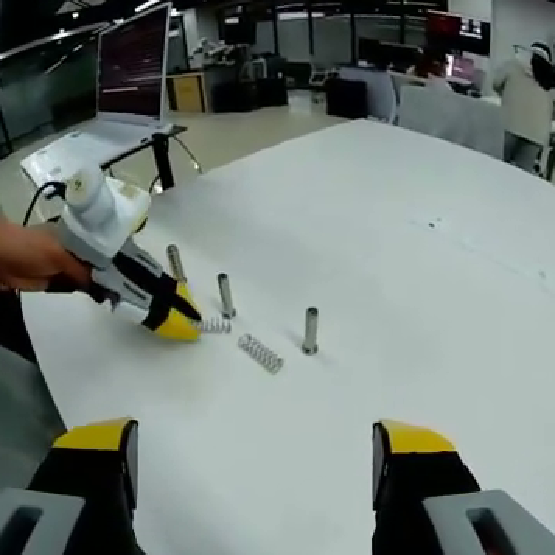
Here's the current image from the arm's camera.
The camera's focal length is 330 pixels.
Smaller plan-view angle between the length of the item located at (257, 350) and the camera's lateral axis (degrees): 45
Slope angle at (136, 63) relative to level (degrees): 77
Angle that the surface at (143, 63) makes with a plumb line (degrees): 13
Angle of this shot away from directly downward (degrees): 50
